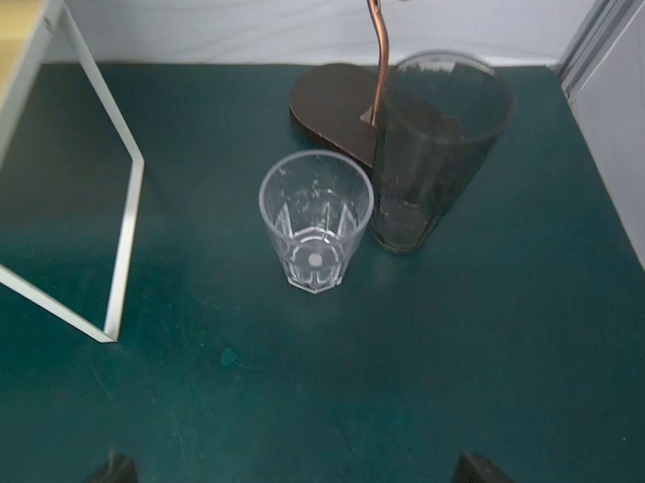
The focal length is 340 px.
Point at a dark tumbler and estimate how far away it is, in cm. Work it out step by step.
Location: (427, 179)
Edge pixels: (379, 120), (471, 179)
Apparent span = sqrt((471 - 379)^2 + (179 - 120)^2) = 109 px
True span ≈ 7.8 cm
Depth = focal length * true span / apparent span = 340 * 7.8 / 109 = 24.3 cm
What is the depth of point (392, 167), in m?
0.257
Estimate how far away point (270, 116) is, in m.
0.428
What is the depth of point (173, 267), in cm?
34.0
